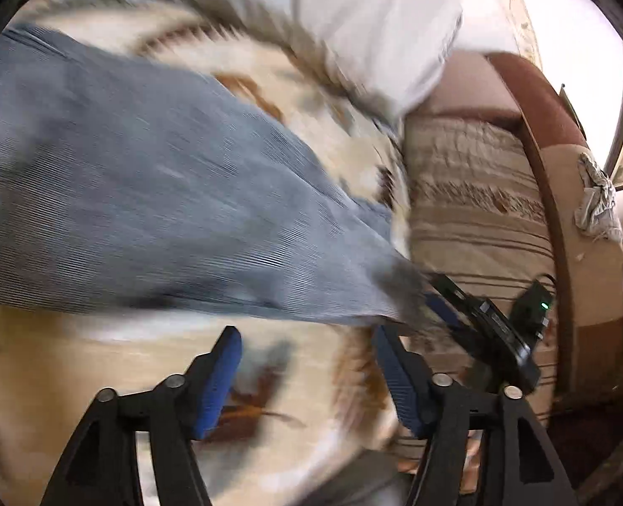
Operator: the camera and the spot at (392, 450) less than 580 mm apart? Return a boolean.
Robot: True
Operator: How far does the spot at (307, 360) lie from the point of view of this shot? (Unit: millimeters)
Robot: Around 221 mm.
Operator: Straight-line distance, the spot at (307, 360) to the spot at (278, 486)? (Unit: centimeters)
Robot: Estimated: 12.8 cm.
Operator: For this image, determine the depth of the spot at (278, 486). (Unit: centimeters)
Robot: Maybe 15.9 cm.
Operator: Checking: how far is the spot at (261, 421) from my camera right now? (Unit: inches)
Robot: Around 6.8 in.
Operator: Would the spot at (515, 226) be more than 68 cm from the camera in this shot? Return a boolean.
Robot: False
